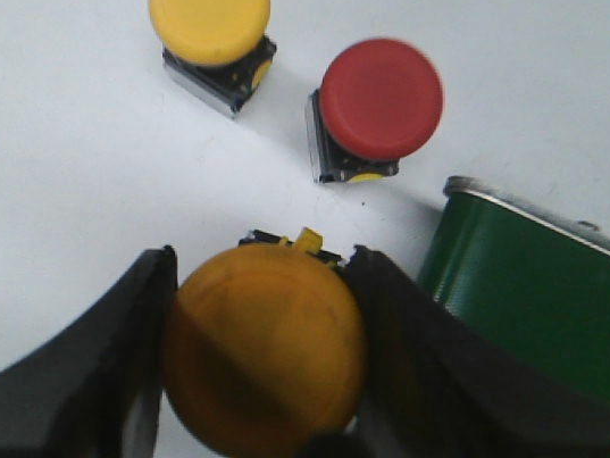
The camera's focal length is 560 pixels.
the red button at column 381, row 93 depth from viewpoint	7 inches
